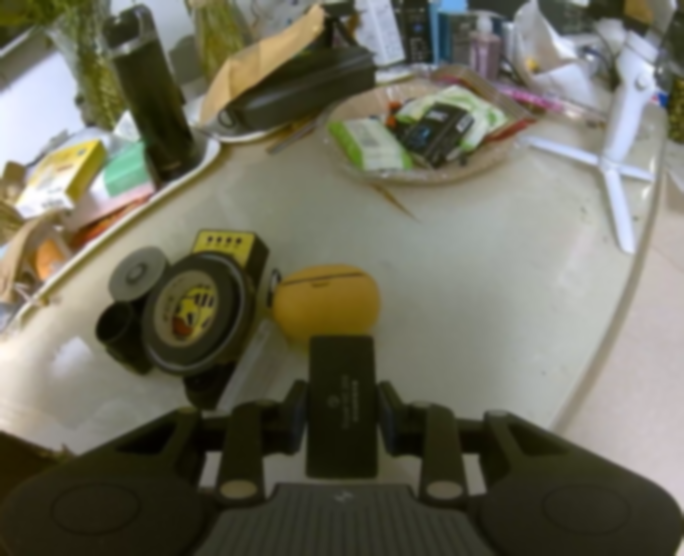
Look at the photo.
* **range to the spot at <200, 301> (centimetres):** 23.5
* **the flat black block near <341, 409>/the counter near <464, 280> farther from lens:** counter
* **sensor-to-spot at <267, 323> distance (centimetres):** 21.7
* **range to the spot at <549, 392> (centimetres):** 19.8
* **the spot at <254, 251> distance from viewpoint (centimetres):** 24.5
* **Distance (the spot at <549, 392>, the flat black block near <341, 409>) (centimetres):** 15.7
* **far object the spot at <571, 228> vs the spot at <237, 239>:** spot at <571, 228>
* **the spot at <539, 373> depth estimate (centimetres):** 20.8
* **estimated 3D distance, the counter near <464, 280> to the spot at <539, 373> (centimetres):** 9.3
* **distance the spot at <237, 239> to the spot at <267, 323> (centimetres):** 7.1
